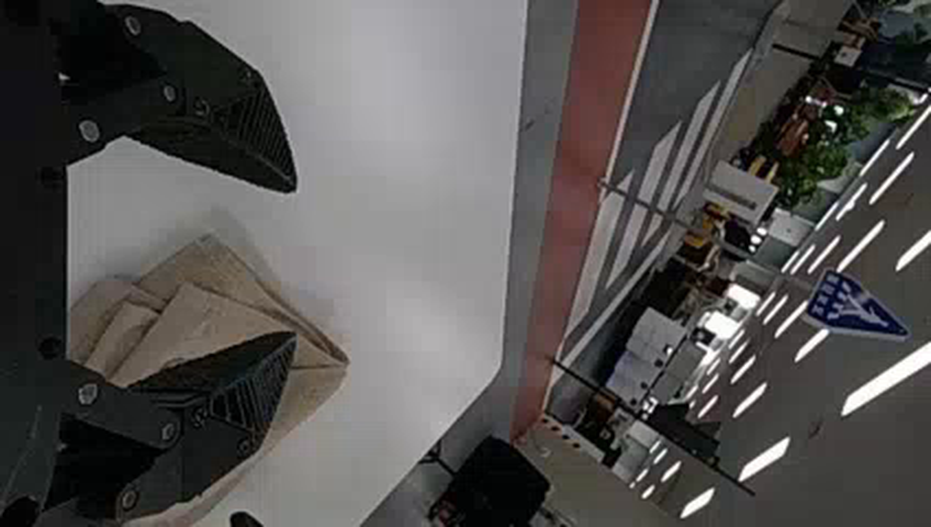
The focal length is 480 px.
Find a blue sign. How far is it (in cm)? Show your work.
Position in the image: (844, 310)
Endpoints: (852, 335), (869, 292)
Size in the image = √((869 − 852)² + (335 − 292)²) = 46 px
Actual size ≈ 24.9 cm
Depth = focal length × actual size / size in the image = 480 × 24.9 / 46 = 259.8 cm
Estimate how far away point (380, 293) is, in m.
0.485
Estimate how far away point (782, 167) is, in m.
7.426
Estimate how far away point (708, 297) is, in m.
7.499
